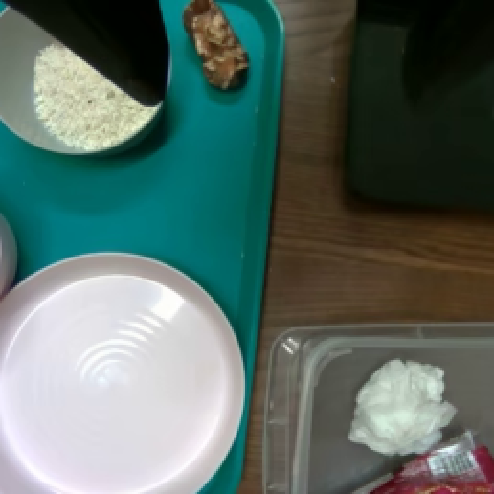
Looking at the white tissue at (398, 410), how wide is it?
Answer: 7.2 cm.
